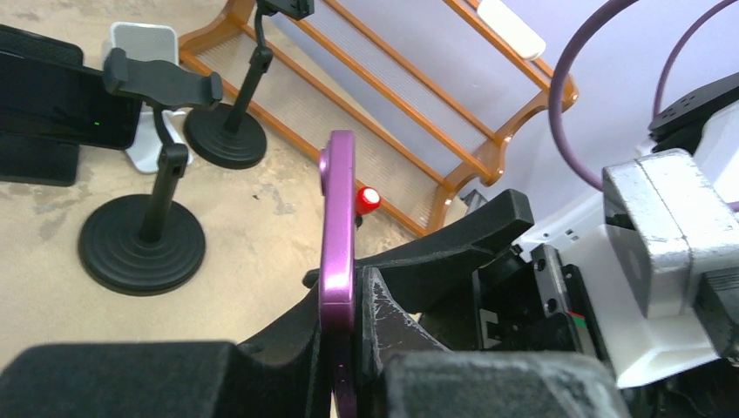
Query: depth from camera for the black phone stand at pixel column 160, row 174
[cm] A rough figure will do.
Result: About 30 centimeters
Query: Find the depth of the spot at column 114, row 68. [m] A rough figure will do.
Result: About 0.25 meters
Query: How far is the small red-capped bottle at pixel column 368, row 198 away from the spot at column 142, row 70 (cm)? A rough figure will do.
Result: About 30 centimeters
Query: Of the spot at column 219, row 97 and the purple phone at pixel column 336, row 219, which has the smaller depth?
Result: The purple phone at pixel column 336, row 219
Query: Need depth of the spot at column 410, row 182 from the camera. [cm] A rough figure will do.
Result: About 71 centimeters
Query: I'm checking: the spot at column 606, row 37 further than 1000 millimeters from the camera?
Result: No
